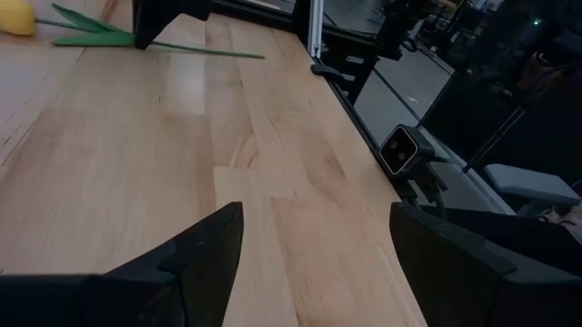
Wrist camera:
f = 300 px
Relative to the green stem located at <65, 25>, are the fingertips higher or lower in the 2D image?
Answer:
Lower
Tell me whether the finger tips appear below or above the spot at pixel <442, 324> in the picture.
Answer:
Above
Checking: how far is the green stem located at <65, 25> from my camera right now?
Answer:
35.6 cm
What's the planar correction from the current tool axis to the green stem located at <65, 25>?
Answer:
Left 28.9 cm, then up 9.5 cm
